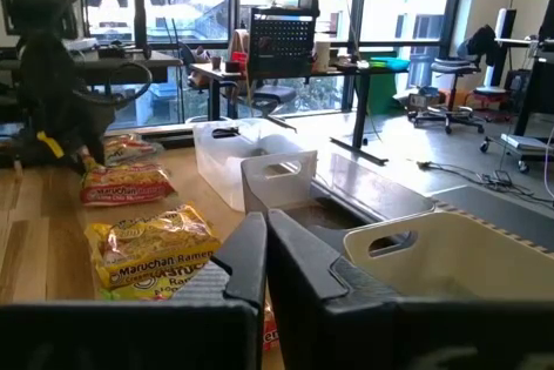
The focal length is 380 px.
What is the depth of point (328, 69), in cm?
279.9
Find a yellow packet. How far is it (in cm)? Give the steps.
Pixel: (141, 247)
Edges: (93, 258), (208, 228)
Size in pixels = √((208 - 93)² + (258 - 228)²) = 119 px
Real size ≈ 12.0 cm
Distance = focal length · real size / size in pixels = 380 · 12.0 / 119 = 38.3 cm
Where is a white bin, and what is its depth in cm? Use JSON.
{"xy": [459, 260], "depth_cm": 35.2}
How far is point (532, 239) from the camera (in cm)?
213.5
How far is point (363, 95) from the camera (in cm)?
340.1
